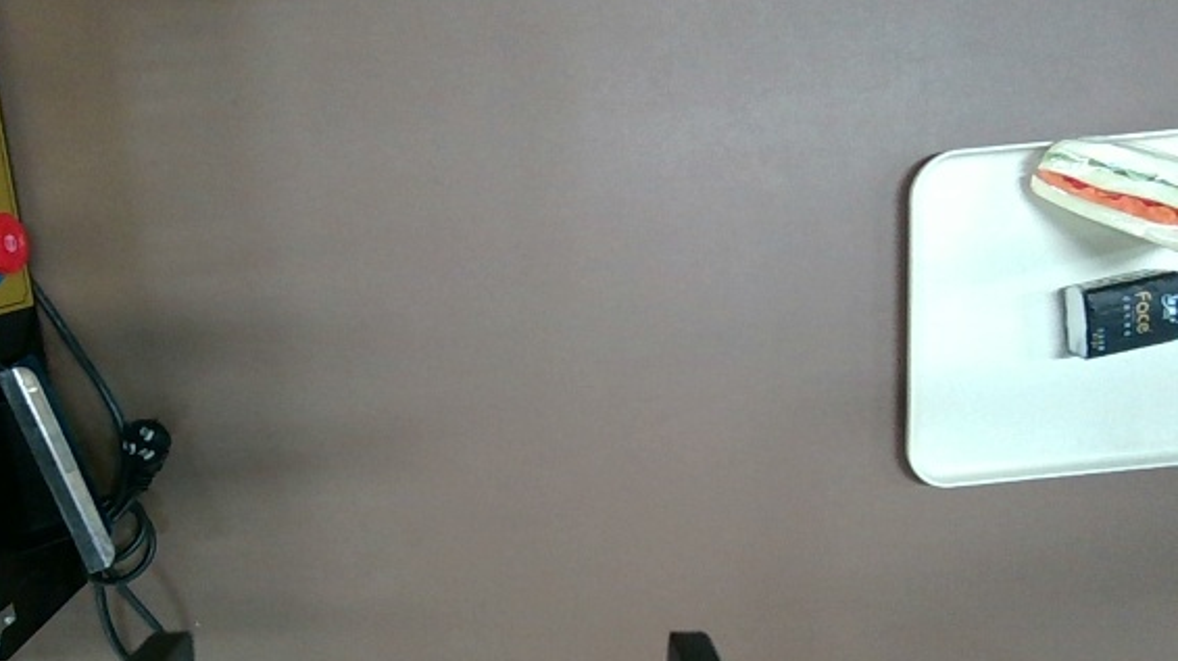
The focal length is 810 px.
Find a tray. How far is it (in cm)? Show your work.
Position in the image: (1003, 405)
Endpoints: (1042, 144), (1042, 476)
Size in the image = 476 - 144 = 332 px
Physical size ~ 25.6 cm
Distance = focal length * physical size / size in the image = 810 * 25.6 / 332 = 62.5 cm
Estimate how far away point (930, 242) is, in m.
0.593
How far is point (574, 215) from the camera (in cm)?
58.9
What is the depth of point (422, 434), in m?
0.620
